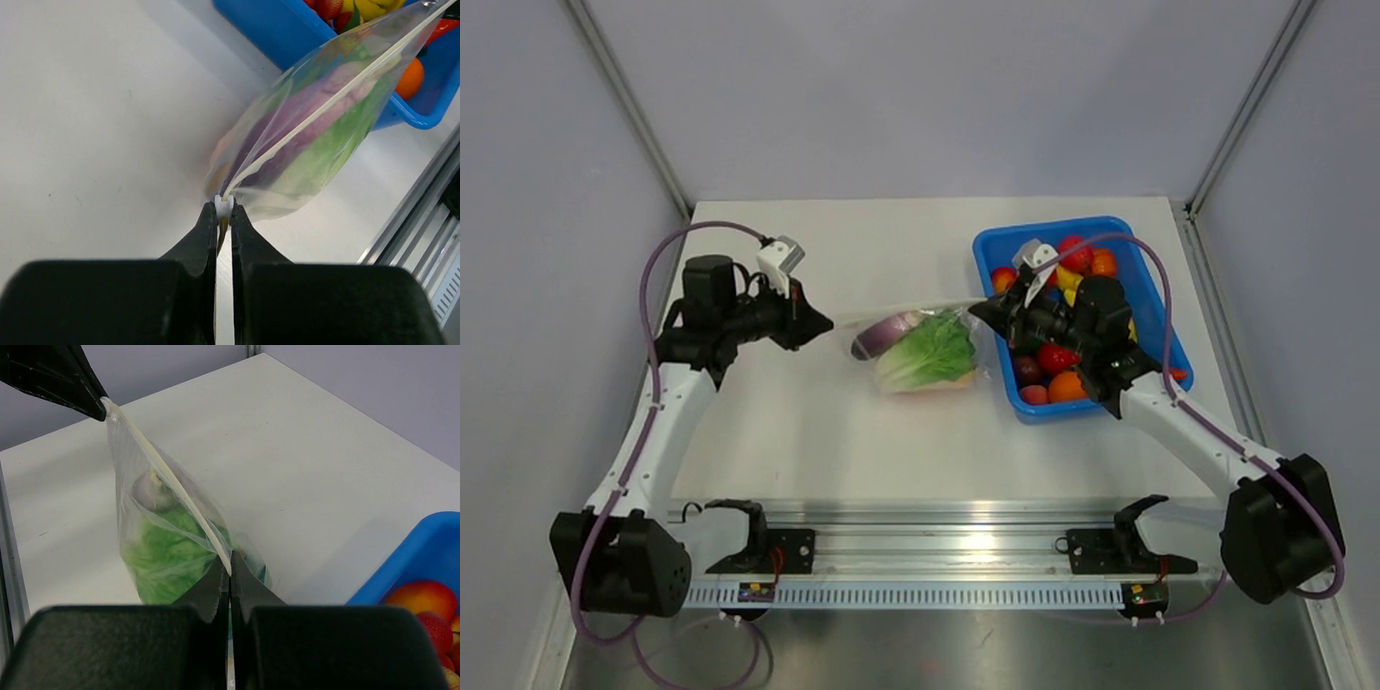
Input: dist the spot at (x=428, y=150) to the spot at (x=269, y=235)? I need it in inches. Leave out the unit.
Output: 14
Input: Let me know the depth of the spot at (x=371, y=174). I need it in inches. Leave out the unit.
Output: 18
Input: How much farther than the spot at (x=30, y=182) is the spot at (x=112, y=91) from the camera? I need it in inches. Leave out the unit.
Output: 2
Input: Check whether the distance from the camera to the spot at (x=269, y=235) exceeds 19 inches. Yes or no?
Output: No.
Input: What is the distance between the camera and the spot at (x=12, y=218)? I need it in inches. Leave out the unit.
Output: 12
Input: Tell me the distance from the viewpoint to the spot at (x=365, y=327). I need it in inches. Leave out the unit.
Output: 1
